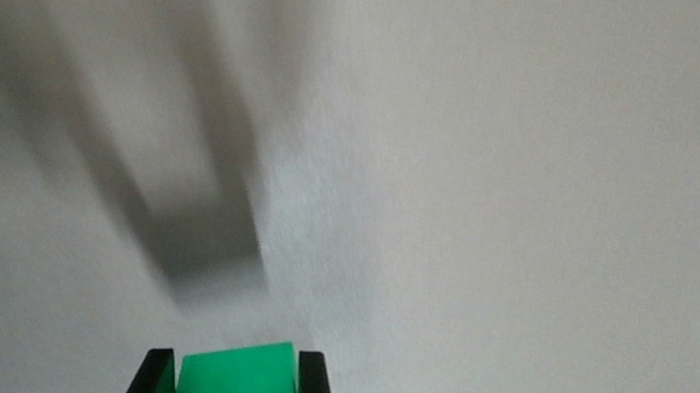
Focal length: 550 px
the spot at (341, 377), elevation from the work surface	0.0 centimeters.
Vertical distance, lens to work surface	15.9 centimeters.
